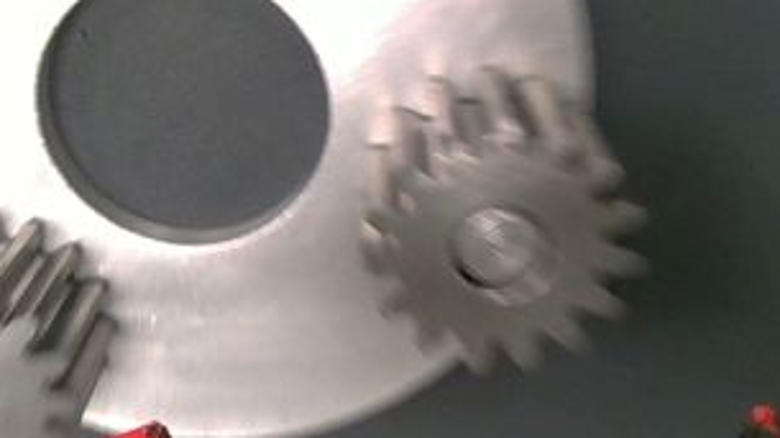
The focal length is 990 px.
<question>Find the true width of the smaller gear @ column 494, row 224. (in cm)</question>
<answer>3.7 centimeters</answer>
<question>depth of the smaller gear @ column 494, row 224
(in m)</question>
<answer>0.144 meters</answer>
